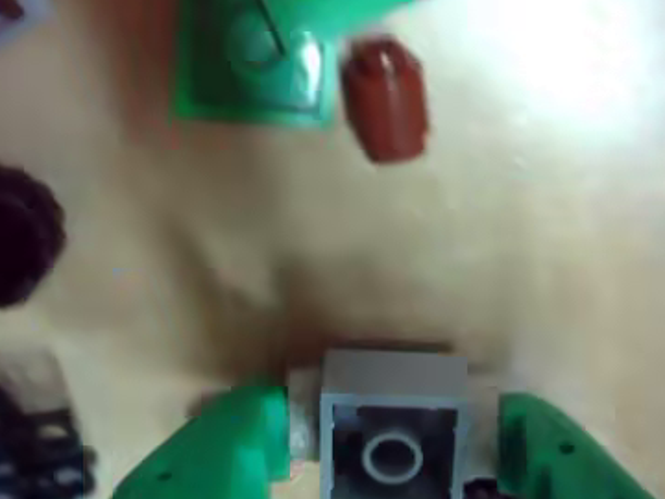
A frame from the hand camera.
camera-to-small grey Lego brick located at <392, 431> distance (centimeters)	11.4
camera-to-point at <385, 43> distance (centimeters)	10.5
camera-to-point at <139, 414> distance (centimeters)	13.6
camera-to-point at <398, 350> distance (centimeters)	12.9
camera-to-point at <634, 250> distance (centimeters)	12.1
